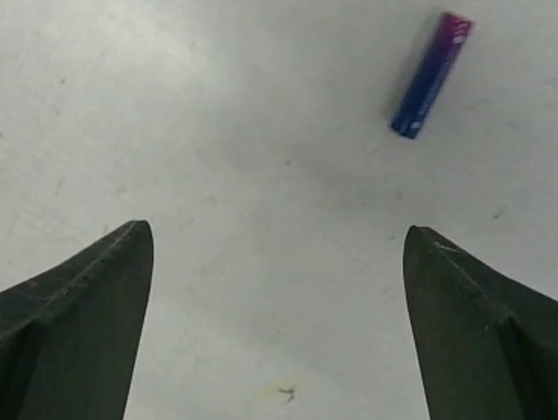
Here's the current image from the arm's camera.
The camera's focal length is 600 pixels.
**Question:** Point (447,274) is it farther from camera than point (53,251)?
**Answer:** no

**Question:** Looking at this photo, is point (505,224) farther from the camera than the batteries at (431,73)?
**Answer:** yes

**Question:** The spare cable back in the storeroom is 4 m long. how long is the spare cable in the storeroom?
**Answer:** The spare cable is 4 m long.

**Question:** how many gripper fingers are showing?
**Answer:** two

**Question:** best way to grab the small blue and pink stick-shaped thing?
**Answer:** pinch across its narrow width

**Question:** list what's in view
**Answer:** gripper fingers, blue and pink cylinder, marked pale surface

